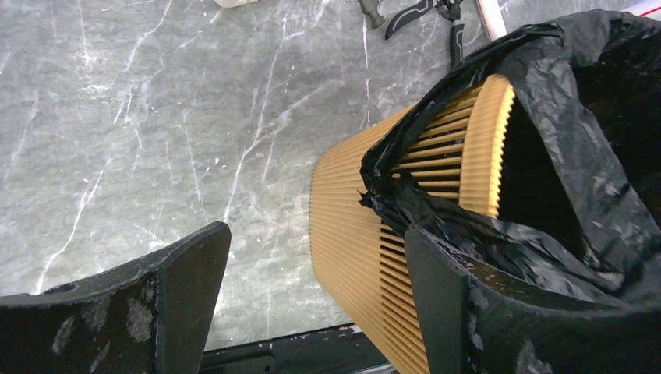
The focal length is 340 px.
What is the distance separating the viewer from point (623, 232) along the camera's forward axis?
11.7 centimetres

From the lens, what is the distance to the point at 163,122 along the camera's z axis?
13.97 inches

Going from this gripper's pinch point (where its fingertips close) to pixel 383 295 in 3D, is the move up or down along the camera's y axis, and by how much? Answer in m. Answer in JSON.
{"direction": "down", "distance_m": 0.052}

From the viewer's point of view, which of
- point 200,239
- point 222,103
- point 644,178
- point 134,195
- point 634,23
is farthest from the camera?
point 222,103

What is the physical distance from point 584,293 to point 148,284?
12.7 centimetres

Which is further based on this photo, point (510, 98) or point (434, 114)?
point (434, 114)

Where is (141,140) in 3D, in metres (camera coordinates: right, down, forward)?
(-0.195, -0.050, 0.347)

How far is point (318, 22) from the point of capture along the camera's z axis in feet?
1.371

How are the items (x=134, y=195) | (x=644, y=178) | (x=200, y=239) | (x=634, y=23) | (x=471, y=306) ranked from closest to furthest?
(x=471, y=306), (x=200, y=239), (x=634, y=23), (x=644, y=178), (x=134, y=195)

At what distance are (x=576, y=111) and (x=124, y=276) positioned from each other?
0.159 metres

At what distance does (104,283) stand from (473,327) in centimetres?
8.8

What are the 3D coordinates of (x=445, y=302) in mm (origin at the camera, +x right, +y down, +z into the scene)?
(33, 32, 96)

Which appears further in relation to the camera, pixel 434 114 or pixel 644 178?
pixel 644 178

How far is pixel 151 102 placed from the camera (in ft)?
1.151

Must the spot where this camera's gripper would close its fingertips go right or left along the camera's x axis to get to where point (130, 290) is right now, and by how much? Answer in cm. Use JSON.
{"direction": "left", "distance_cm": 3.9}

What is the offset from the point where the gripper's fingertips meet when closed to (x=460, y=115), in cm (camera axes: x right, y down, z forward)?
(6.4, -5.0, 0.0)

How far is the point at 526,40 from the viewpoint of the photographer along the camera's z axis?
0.135 meters

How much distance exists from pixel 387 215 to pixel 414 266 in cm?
4.5

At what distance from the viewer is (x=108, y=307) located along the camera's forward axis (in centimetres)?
6.8

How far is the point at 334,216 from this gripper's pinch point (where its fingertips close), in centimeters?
17.6

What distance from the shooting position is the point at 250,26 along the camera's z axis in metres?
0.388

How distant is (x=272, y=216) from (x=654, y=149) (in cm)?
34.3

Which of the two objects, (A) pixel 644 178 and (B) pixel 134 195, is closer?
(A) pixel 644 178

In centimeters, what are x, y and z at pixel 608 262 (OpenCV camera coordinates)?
(9.4, 2.5, 11.2)

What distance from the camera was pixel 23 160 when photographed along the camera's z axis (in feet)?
1.024

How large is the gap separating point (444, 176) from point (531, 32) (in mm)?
67

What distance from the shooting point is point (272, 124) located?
15.63 inches
